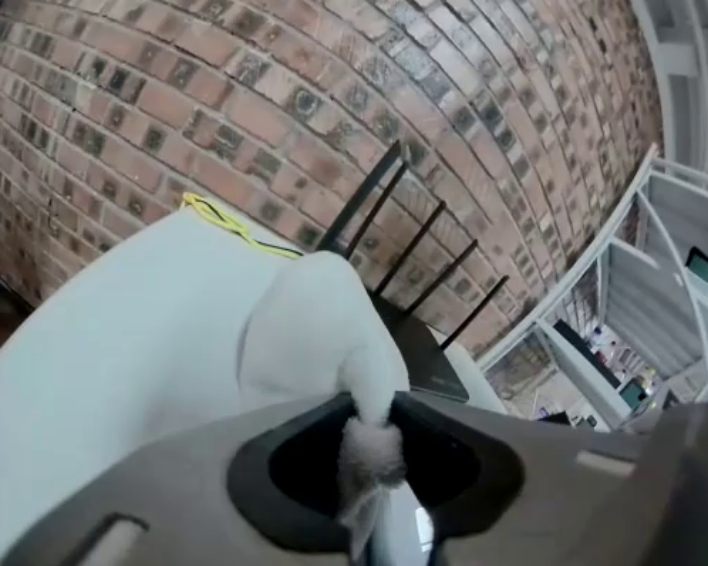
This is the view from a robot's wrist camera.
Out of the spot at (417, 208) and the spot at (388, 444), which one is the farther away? the spot at (417, 208)
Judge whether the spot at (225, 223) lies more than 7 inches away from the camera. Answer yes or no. yes
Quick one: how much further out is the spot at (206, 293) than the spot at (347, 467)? 4.1 inches
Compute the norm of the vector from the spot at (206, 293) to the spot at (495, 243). 23.2 inches
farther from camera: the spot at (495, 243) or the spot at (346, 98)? the spot at (495, 243)
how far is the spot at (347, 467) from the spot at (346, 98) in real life 17.2 inches
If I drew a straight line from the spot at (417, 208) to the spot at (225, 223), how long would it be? 13.3 inches
